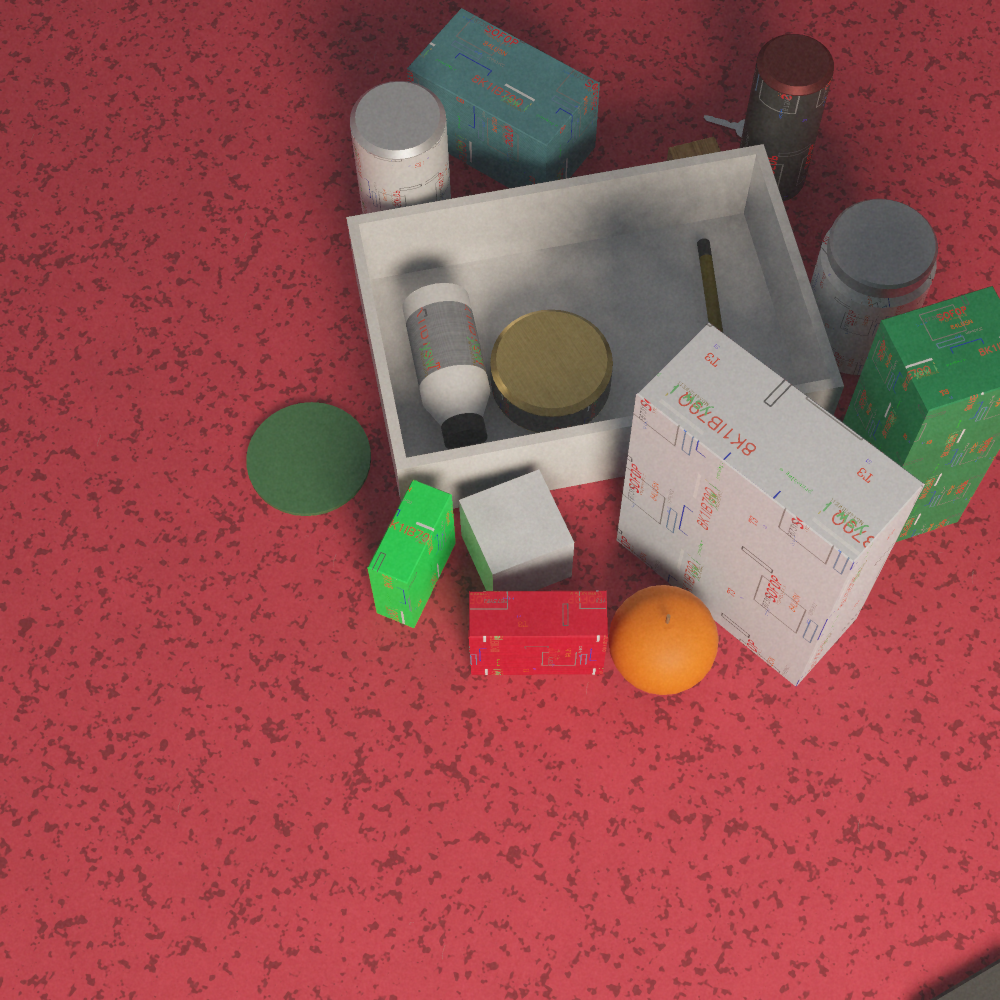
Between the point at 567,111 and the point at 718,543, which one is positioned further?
the point at 567,111

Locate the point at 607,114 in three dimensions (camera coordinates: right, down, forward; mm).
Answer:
(83, -298, 1300)

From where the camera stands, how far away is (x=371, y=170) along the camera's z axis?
3.811ft

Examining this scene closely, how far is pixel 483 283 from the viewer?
1.232 meters

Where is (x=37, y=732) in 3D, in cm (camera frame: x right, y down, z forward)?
(-30.0, 15.1, 109.4)

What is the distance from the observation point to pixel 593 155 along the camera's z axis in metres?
1.284

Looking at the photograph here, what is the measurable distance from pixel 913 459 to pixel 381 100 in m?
0.437

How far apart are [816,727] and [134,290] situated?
1.901 ft

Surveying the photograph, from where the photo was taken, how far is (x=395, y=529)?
3.496ft

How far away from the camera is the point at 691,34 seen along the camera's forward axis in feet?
4.371

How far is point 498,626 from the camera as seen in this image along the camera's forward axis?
1.046 metres

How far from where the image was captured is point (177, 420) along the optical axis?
3.904ft

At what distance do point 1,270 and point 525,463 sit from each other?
0.431 meters

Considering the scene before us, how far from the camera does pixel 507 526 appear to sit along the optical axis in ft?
3.578

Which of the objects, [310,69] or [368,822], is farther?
[310,69]

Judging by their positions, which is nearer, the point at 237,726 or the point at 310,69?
the point at 237,726

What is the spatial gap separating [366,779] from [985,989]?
399 mm

